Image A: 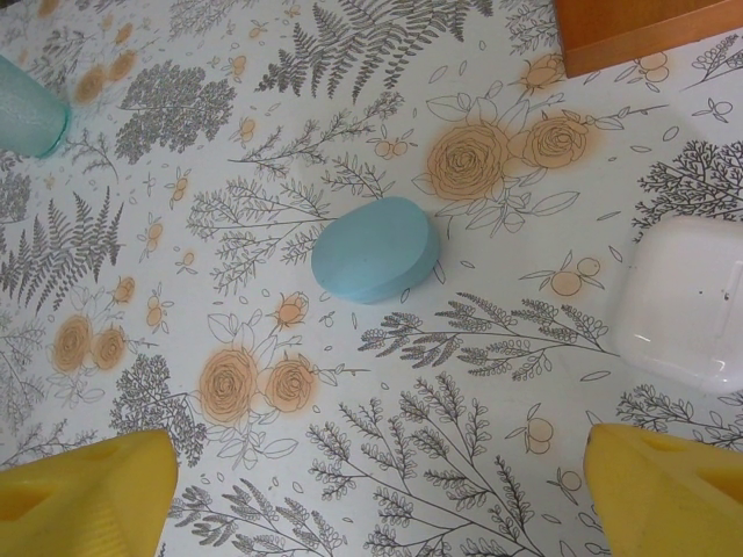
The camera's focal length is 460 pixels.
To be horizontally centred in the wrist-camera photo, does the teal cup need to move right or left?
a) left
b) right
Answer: b
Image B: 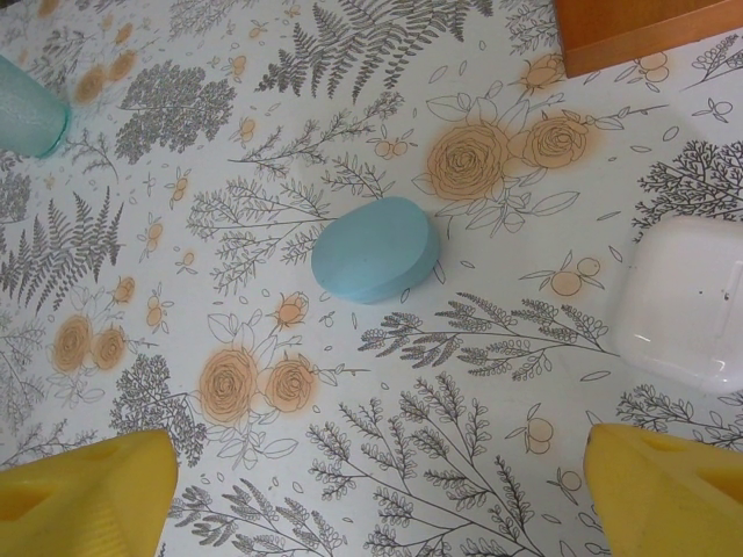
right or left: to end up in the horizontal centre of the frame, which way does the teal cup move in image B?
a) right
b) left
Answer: a
